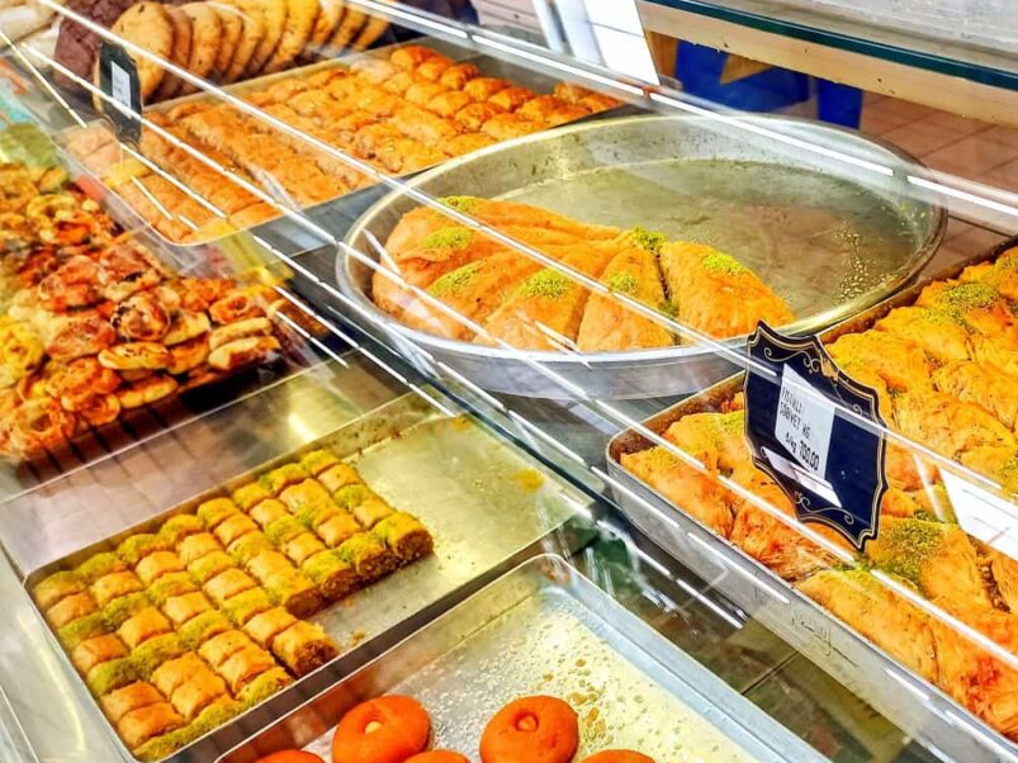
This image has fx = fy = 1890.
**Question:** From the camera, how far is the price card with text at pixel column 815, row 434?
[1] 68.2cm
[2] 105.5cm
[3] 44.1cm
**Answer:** [2] 105.5cm

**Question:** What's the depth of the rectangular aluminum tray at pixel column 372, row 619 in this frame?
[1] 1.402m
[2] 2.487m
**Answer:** [1] 1.402m

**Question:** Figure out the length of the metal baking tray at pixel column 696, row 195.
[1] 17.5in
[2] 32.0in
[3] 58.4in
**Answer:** [1] 17.5in

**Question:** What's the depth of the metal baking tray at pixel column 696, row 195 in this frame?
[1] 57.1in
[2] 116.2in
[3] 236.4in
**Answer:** [1] 57.1in

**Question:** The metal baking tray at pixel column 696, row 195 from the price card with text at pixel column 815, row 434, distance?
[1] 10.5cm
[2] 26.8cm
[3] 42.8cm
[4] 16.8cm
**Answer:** [3] 42.8cm

